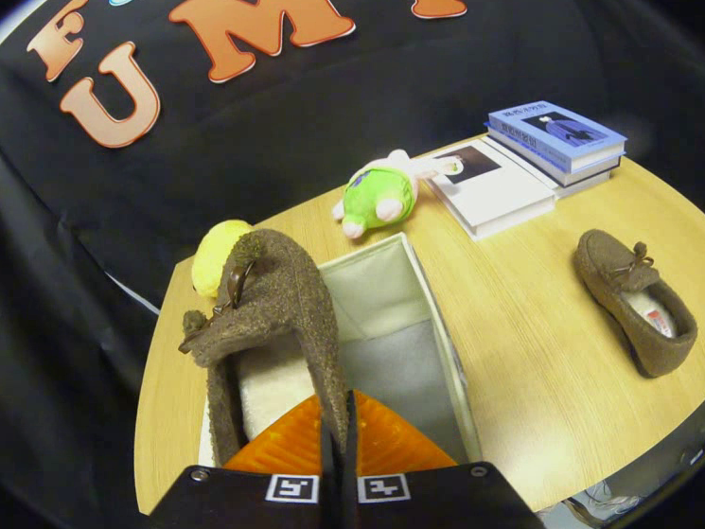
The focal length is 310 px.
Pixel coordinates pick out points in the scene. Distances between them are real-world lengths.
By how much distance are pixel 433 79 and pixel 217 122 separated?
0.54 metres

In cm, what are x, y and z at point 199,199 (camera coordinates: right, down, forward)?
(-41.4, -20.4, 75.3)

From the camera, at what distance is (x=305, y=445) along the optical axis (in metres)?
0.09

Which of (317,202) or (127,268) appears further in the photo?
(127,268)

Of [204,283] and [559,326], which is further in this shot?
[204,283]

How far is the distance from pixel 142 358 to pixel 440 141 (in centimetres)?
114.6

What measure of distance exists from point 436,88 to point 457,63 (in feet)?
0.33

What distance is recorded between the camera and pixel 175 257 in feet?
2.87

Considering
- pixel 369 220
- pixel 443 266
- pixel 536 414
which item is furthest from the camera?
pixel 369 220

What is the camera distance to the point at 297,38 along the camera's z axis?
1.638 feet

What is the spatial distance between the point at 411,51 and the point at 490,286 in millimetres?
628

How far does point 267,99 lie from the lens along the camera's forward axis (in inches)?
23.68

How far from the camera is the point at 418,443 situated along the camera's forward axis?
0.09 m

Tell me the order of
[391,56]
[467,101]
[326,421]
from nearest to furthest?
[326,421]
[391,56]
[467,101]

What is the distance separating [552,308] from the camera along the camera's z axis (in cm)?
32.0

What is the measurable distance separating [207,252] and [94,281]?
560mm

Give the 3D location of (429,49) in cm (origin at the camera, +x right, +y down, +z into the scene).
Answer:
(19.0, -58.4, 55.0)

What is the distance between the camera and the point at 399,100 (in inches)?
25.45

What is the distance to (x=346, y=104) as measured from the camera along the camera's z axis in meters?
0.64

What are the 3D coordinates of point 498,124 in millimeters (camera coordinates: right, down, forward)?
(302, -327, 525)

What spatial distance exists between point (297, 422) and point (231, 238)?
476 millimetres

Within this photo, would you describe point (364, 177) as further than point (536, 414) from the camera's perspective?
Yes

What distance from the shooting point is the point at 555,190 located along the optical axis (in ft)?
1.39
